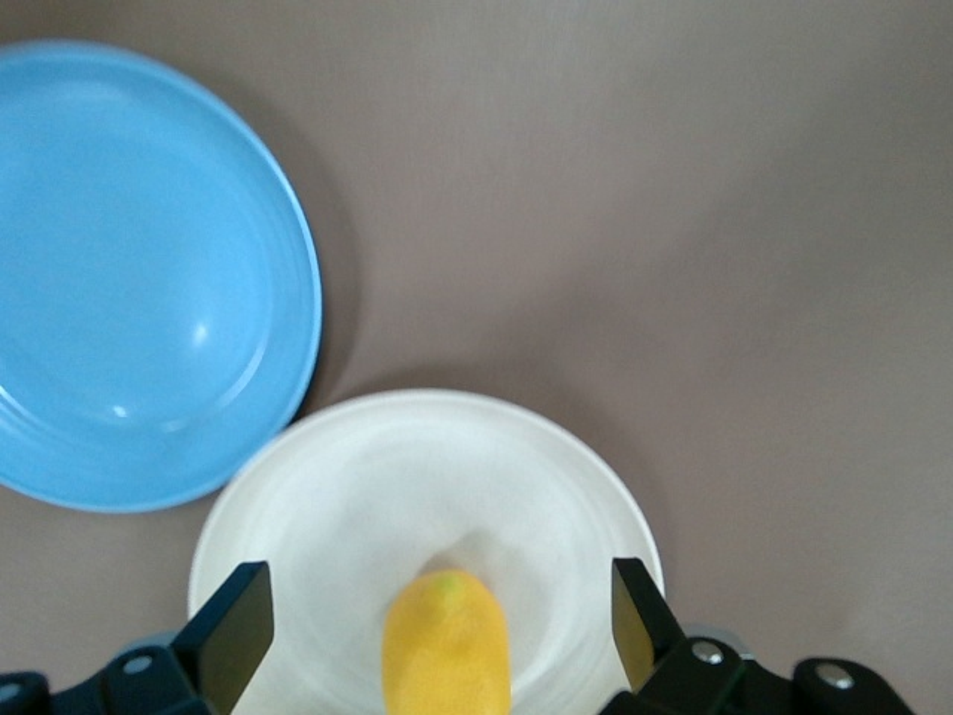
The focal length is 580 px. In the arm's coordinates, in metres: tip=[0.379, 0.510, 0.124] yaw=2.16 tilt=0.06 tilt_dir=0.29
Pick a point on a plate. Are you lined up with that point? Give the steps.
Plate: at (160, 282)
Spot straight below the gripper: (458, 452)
Gap right in the image ≈ -0.133 m
Gap up in the image ≈ 0.079 m
Image right, in the arm's axes = (cos(yaw), sin(yaw)) = (cos(2.16), sin(2.16)) = (-0.556, 0.831)
Image up, in the arm's axes = (-sin(yaw), cos(yaw)) = (-0.831, -0.556)
Move = gap right × image right + gap up × image up = -0.133 × (-0.556, 0.831) + 0.079 × (-0.831, -0.556) = (0.008, -0.154) m
Target = tip + move = (0.379, 0.510) + (0.008, -0.154) = (0.387, 0.356) m
Distance to move = √(0.008² + (-0.154)²) = 0.154 m
Lined up (within 0.02 m)? 0.154 ≥ 0.02, so no
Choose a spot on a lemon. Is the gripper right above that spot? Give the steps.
Lemon: at (444, 654)
Spot straight below the gripper: (458, 452)
Gap right in the image ≈ -0.005 m
Gap up in the image ≈ -0.069 m
Image right, in the arm's axes = (cos(yaw), sin(yaw)) = (cos(2.16), sin(2.16)) = (-0.556, 0.831)
Image up, in the arm's axes = (-sin(yaw), cos(yaw)) = (-0.831, -0.556)
Move = gap right × image right + gap up × image up = -0.005 × (-0.556, 0.831) + (-0.069) × (-0.831, -0.556) = (0.060, 0.034) m
Target = tip + move = (0.379, 0.510) + (0.060, 0.034) = (0.439, 0.544) m
Distance to move = √(0.060² + 0.034²) = 0.069 m
Lined up (within 0.02 m)? 0.069 ≥ 0.02, so no
